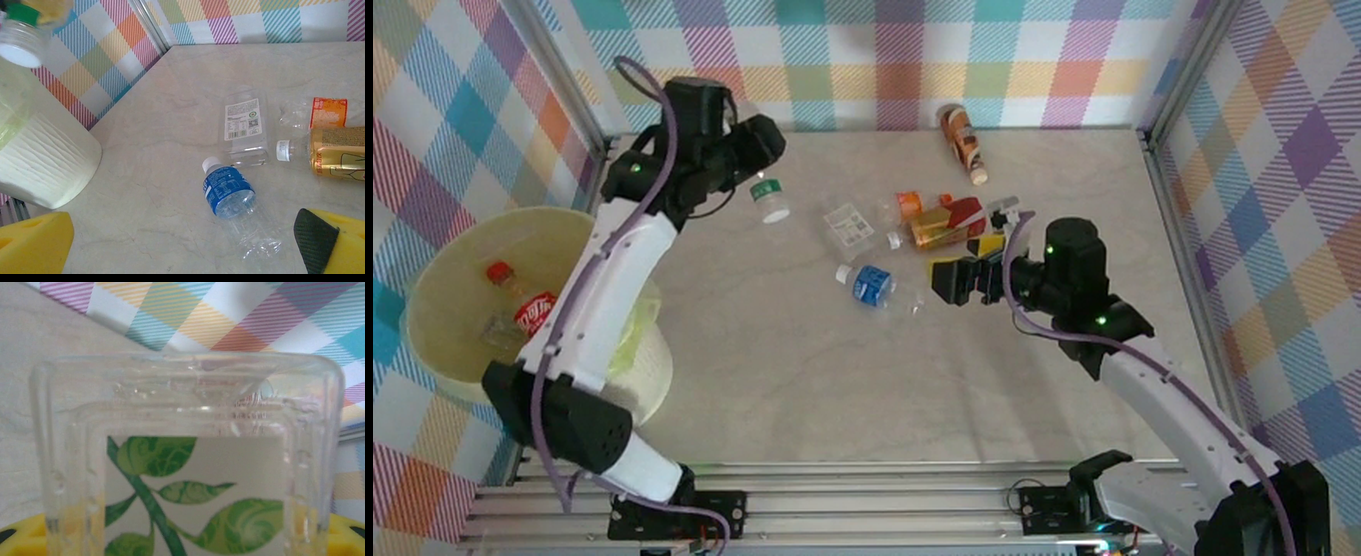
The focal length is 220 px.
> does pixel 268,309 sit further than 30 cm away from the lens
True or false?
True
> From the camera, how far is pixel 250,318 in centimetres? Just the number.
42.3
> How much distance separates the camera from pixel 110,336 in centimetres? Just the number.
47.5
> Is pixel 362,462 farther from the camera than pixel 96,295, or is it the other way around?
pixel 362,462
